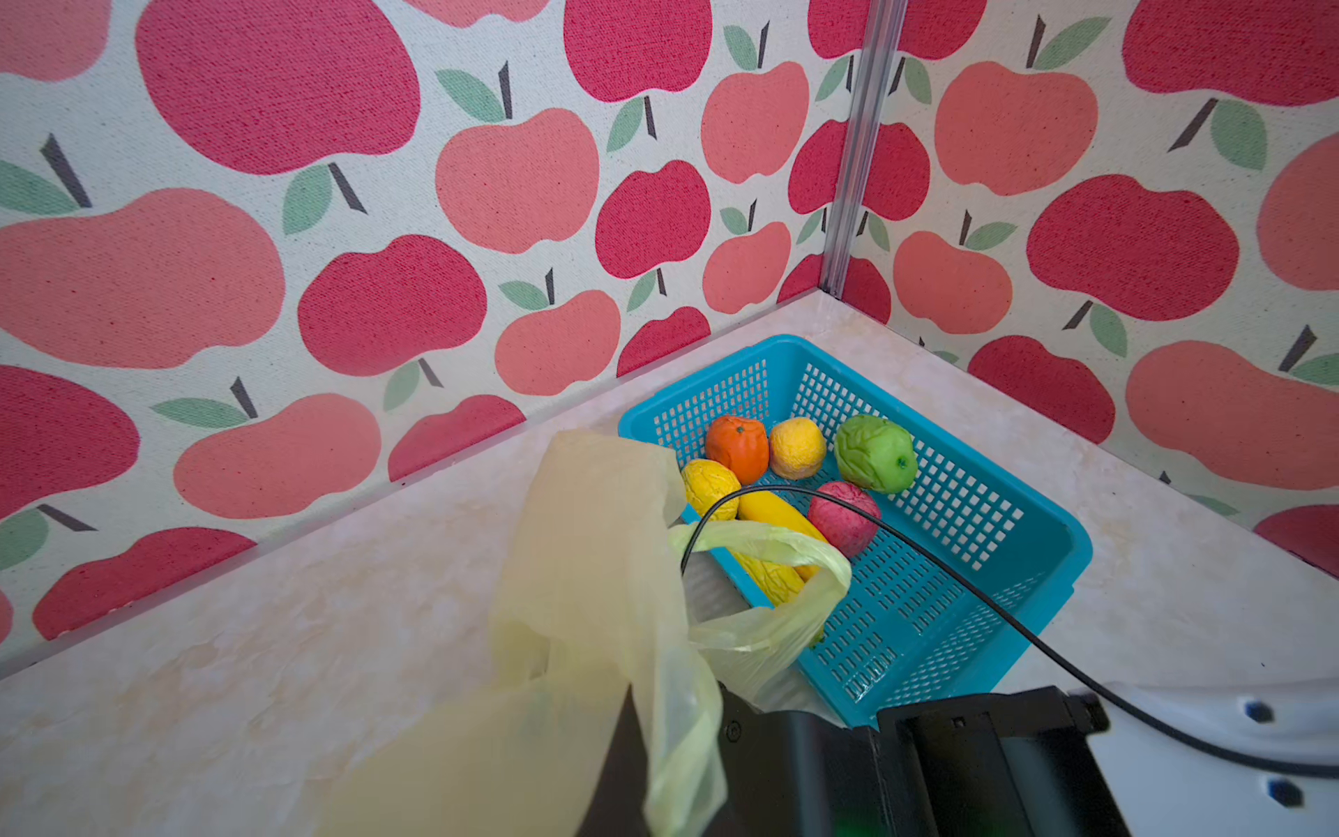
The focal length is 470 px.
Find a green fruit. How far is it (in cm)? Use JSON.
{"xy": [876, 455], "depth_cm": 44.4}
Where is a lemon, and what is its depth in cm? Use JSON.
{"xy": [797, 437], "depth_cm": 51.8}
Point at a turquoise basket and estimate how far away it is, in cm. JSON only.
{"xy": [913, 643], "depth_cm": 42.3}
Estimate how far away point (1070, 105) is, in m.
0.528
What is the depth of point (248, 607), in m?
0.480
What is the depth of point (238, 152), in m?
0.389
